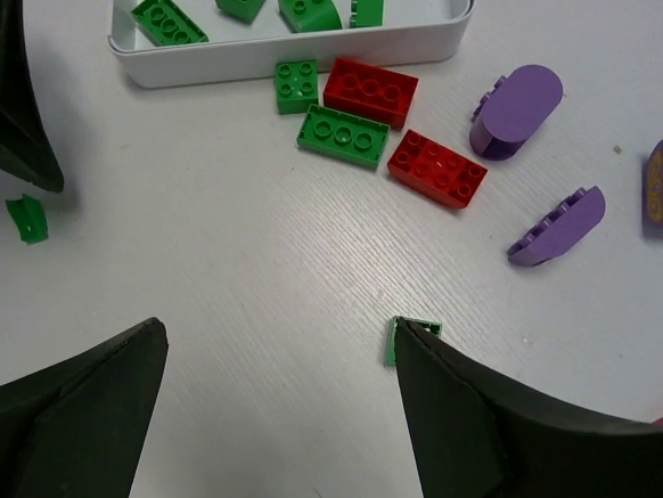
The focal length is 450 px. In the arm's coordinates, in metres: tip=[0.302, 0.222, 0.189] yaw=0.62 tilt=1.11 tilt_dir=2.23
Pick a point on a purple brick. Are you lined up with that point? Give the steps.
Purple brick: at (580, 211)
Going straight down, the gripper lands at: (310, 356)
Error right in the picture ≈ 0.178 m
Error up in the picture ≈ 0.091 m
Picture right, in the arm's axes = (cos(yaw), sin(yaw)) = (cos(0.62), sin(0.62)) = (0.814, 0.581)
Picture up, in the arm's axes = (-sin(yaw), cos(yaw)) = (-0.581, 0.814)
Move = error right · picture right + error up · picture up = 0.178 · (0.814, 0.581) + 0.091 · (-0.581, 0.814) = (0.092, 0.177) m
New position = tip + move = (0.302, 0.222) + (0.092, 0.177) = (0.394, 0.399) m
Length of the move = √(0.092² + 0.177²) = 0.199 m
Lined up (within 0.02 m)? 0.199 ≥ 0.02, so no
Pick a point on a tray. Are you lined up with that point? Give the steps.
Tray: at (420, 31)
Going straight down, the gripper lands at: (310, 356)
Error right in the picture ≈ 0.081 m
Error up in the picture ≈ 0.224 m
Picture right, in the arm's axes = (cos(yaw), sin(yaw)) = (cos(0.62), sin(0.62)) = (0.814, 0.581)
Picture up, in the arm's axes = (-sin(yaw), cos(yaw)) = (-0.581, 0.814)
Move = error right · picture right + error up · picture up = 0.081 · (0.814, 0.581) + 0.224 · (-0.581, 0.814) = (-0.064, 0.229) m
New position = tip + move = (0.302, 0.222) + (-0.064, 0.229) = (0.238, 0.451) m
Length of the move = √((-0.064)² + 0.229²) = 0.238 m
Lined up (within 0.02 m)? 0.238 ≥ 0.02, so no
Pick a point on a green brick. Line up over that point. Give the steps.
Green brick: at (335, 133)
Going straight down, the gripper lands at: (310, 356)
Error right in the picture ≈ 0.020 m
Error up in the picture ≈ 0.163 m
Picture right, in the arm's axes = (cos(yaw), sin(yaw)) = (cos(0.62), sin(0.62)) = (0.814, 0.581)
Picture up, in the arm's axes = (-sin(yaw), cos(yaw)) = (-0.581, 0.814)
Move = error right · picture right + error up · picture up = 0.020 · (0.814, 0.581) + 0.163 · (-0.581, 0.814) = (-0.078, 0.144) m
New position = tip + move = (0.302, 0.222) + (-0.078, 0.144) = (0.224, 0.366) m
Length of the move = √((-0.078)² + 0.144²) = 0.164 m
Already lined up (within 0.02 m)? 0.164 ≥ 0.02, so no
